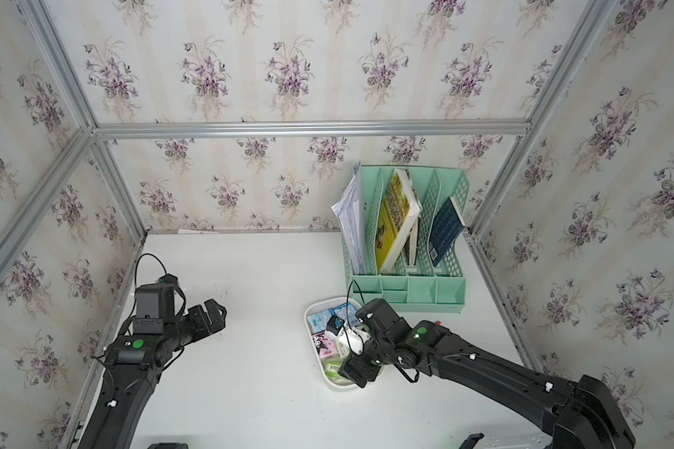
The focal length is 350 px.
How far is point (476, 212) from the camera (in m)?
1.22
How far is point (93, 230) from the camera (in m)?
1.01
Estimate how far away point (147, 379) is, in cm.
50.8
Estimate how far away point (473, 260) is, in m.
1.16
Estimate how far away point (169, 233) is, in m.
1.25
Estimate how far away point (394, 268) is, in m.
1.12
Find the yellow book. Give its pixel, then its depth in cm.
(400, 207), 96.1 cm
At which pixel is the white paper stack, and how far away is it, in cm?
(348, 208), 87.9 cm
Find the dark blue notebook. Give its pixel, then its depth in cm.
(447, 225), 106.1 cm
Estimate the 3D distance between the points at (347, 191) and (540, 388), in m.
0.60
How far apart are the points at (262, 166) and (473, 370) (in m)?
0.81
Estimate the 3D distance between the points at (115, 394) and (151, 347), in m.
0.08
